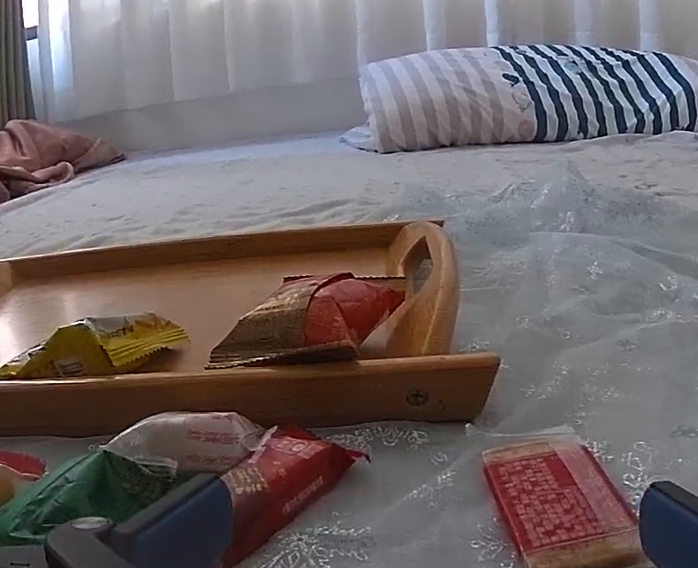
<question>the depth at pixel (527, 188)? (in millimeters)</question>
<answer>530mm, roughly.</answer>
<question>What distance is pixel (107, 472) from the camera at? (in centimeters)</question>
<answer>About 18.8cm from the camera.</answer>
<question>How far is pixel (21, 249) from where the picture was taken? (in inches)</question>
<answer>26.3in, roughly.</answer>
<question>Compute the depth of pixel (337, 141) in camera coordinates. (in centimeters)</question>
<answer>Pixel (337, 141) sits about 157.8cm away.</answer>
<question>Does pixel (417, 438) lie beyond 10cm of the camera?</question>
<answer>Yes.</answer>
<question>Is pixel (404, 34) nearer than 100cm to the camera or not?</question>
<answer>No.</answer>
